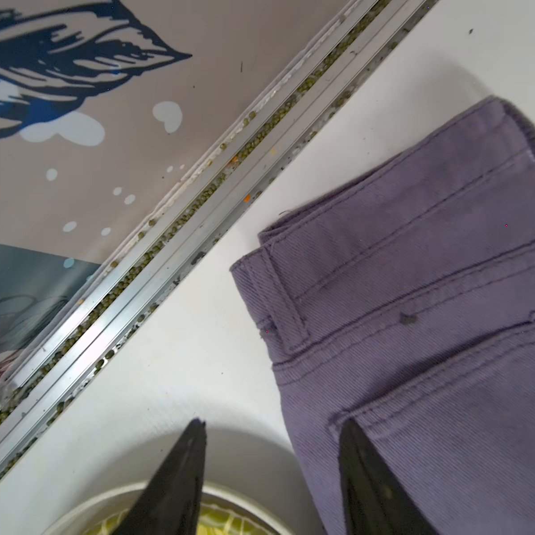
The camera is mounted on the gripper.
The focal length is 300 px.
Is the back pocket at pixel [511, 439] left of the claw? Answer: no
Image-frame direction for moving the trousers at pixel [446, 313] into line with the gripper: left or right? Answer: left
With respect to the picture, does the back pocket at pixel [511, 439] head down or up to reach the trousers at pixel [446, 313]? Answer: up
